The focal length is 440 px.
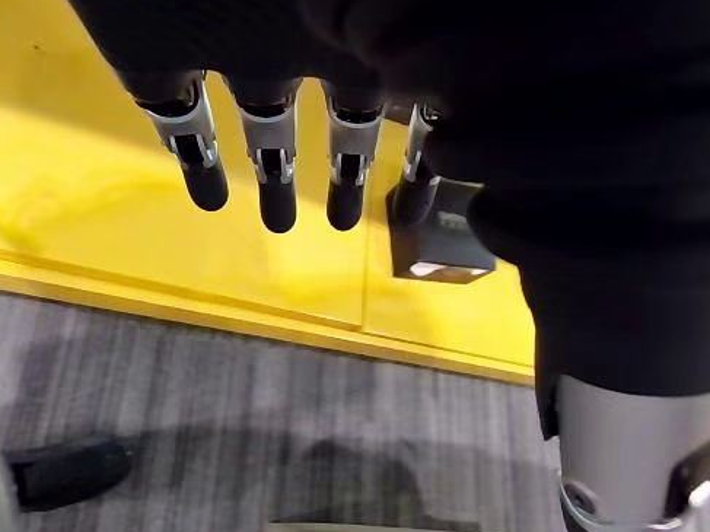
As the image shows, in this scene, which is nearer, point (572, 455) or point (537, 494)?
point (572, 455)

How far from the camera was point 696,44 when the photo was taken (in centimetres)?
4.2

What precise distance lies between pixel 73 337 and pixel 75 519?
19.5 centimetres

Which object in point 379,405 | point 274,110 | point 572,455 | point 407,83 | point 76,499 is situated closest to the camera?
point 407,83

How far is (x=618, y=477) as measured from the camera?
0.322 ft

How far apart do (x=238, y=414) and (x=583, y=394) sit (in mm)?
530

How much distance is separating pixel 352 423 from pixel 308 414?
6.5 centimetres

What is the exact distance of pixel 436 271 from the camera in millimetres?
499

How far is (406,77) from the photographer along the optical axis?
63 millimetres

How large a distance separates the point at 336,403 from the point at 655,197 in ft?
1.941

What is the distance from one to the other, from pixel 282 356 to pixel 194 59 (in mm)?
546

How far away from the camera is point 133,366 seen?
533mm

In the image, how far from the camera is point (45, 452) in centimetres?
47.2

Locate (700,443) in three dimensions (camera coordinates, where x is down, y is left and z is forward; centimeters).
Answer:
(3.7, -7.2, 8.7)

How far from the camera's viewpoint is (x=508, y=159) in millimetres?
61

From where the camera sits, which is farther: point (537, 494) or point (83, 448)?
point (537, 494)

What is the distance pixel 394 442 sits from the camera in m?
0.618

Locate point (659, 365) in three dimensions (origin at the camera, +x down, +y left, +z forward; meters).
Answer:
(0.017, -0.053, 0.073)

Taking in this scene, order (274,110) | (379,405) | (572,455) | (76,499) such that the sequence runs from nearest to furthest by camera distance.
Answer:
(572,455) → (274,110) → (76,499) → (379,405)

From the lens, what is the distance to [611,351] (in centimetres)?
7.8

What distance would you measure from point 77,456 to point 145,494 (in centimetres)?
8.2

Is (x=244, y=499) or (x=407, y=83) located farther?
(x=244, y=499)

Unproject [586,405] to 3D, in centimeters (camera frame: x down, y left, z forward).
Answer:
(3.0, -5.0, 9.1)
